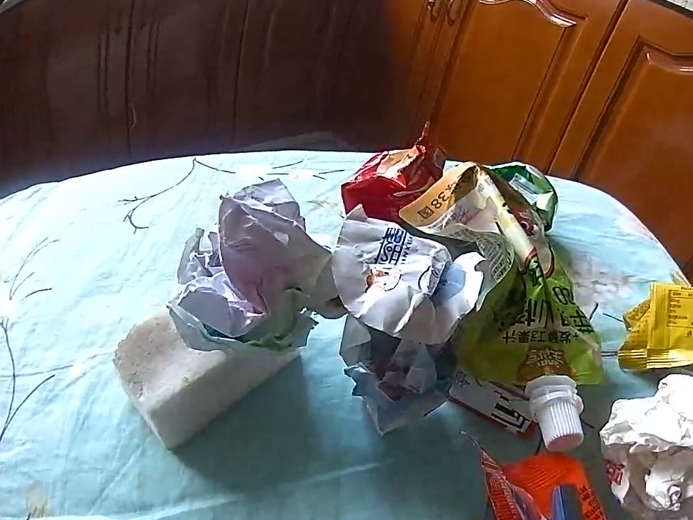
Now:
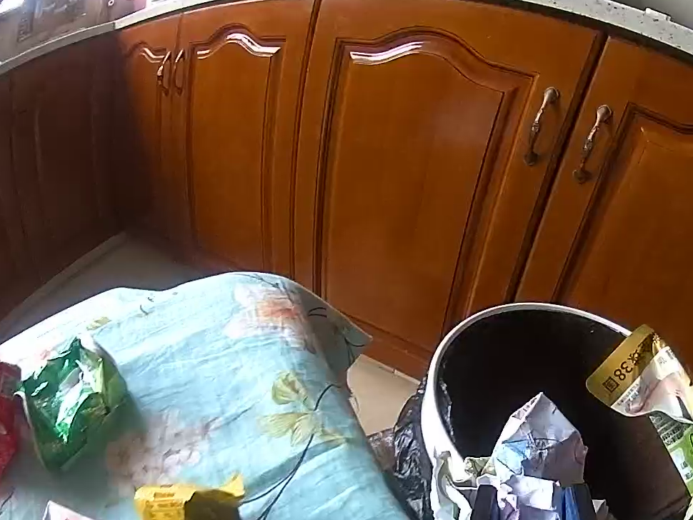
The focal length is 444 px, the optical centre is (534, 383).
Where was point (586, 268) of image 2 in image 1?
out of view
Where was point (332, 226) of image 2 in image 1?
hidden
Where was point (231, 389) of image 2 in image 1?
[635, 262]
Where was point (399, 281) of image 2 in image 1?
hidden
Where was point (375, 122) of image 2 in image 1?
[658, 118]
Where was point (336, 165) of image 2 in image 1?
[609, 140]
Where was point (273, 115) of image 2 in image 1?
[556, 77]
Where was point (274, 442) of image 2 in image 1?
hidden
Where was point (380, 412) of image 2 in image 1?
hidden
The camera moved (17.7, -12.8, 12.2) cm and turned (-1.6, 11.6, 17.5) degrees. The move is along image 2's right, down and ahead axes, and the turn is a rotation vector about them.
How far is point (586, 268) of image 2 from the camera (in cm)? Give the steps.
In image 1: out of view, so can't triangulate
Depth ≈ 65.1 cm
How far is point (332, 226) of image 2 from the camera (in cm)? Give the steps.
In image 1: hidden, so can't triangulate
Depth ≈ 72.0 cm
